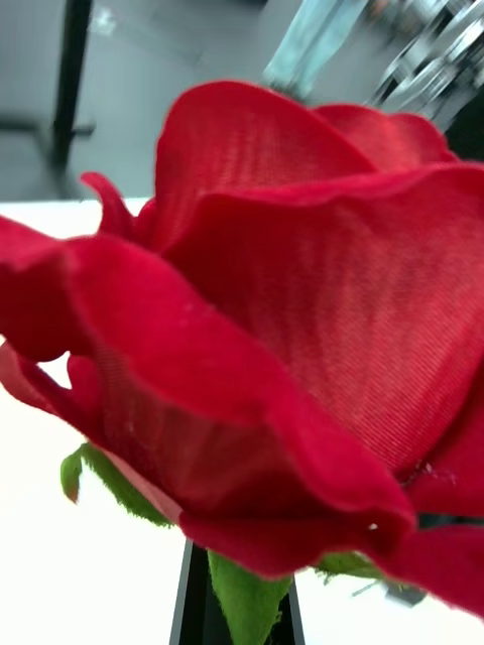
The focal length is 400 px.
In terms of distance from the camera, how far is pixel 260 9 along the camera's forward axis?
294.3 centimetres

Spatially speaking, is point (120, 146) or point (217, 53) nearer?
point (120, 146)

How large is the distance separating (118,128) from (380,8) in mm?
3992

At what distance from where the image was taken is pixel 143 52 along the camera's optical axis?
199.7 cm

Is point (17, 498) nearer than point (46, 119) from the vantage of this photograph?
Yes

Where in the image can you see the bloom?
(272, 333)

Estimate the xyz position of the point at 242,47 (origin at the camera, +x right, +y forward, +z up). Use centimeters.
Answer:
(1.6, 253.3, 178.3)

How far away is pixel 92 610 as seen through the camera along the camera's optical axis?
29.7 centimetres

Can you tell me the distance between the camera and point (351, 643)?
372mm

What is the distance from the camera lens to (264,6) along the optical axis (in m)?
3.003

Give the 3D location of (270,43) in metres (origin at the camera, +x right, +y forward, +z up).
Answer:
(0.216, 2.754, 1.967)

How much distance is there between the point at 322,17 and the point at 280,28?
105.4 cm

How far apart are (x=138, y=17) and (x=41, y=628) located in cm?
266.8

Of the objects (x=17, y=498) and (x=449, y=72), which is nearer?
(x=17, y=498)

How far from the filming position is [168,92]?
1945 mm

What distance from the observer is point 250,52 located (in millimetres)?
2557

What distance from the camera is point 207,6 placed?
2559 millimetres

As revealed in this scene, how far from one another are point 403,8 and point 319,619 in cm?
531.3
